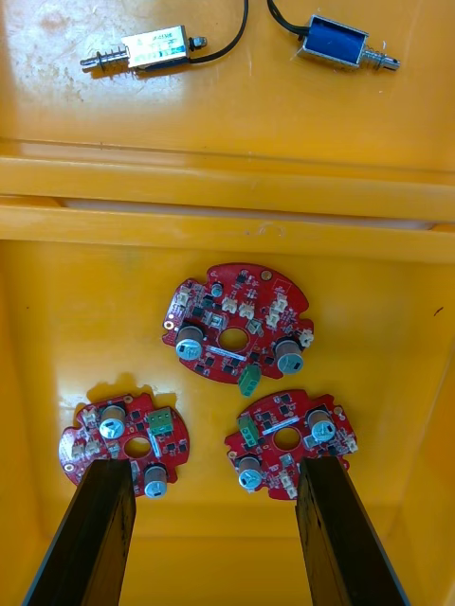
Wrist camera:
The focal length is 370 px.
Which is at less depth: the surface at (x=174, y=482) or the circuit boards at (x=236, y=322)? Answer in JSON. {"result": "circuit boards at (x=236, y=322)"}
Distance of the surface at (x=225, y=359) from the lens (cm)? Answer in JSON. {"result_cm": 24.8}
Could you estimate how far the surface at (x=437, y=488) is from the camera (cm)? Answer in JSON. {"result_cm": 27.4}
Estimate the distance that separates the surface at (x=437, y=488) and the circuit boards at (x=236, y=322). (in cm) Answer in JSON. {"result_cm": 20.2}
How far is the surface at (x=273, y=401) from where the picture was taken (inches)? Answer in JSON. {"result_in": 10.4}
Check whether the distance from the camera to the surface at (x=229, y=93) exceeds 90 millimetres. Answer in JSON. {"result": true}
